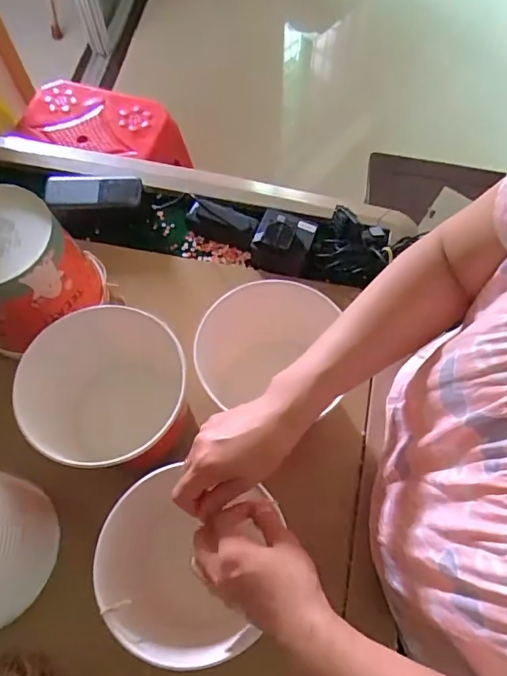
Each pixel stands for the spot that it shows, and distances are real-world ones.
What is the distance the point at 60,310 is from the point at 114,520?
0.888 feet

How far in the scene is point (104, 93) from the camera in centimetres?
106.8

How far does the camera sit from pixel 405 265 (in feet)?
1.355

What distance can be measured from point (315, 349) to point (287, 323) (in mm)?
243

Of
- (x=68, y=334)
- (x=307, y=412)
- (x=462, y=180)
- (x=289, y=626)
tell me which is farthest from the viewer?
(x=462, y=180)

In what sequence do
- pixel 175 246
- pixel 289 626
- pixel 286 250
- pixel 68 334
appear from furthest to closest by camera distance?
1. pixel 175 246
2. pixel 286 250
3. pixel 68 334
4. pixel 289 626

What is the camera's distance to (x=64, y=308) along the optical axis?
603mm

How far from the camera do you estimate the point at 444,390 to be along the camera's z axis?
36.8 cm

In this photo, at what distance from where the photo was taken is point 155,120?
3.524ft

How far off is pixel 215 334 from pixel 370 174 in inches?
28.50

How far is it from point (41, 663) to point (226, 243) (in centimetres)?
54.0

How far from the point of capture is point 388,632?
1.699ft

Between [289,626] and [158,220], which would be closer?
[289,626]

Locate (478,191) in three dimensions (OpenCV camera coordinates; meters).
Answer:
(0.557, -0.360, 1.199)

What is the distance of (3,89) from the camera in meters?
1.406

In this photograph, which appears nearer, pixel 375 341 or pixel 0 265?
pixel 375 341

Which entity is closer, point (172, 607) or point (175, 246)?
point (172, 607)

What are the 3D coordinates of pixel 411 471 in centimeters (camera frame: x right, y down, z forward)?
(13.7, 11.6, 41.6)

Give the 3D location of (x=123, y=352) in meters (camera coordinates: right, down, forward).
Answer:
(-0.153, 0.019, 0.605)

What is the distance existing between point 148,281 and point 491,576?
0.557 metres

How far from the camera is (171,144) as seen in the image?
1.083 metres

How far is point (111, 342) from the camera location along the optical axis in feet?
1.906

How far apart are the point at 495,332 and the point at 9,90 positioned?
1.512 metres
